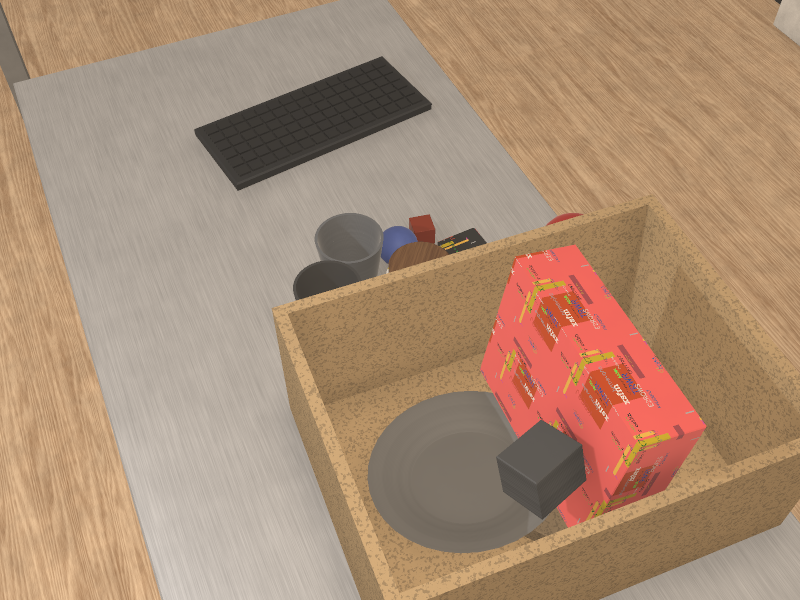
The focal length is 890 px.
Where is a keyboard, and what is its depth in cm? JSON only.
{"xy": [310, 122], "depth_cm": 121.0}
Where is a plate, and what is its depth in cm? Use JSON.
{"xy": [448, 475], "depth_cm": 86.7}
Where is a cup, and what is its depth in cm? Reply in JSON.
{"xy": [351, 242], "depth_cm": 102.8}
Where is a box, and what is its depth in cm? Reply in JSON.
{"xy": [587, 381], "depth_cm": 71.4}
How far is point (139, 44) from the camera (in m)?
2.683
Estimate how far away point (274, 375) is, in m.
0.970
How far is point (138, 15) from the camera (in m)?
2.779
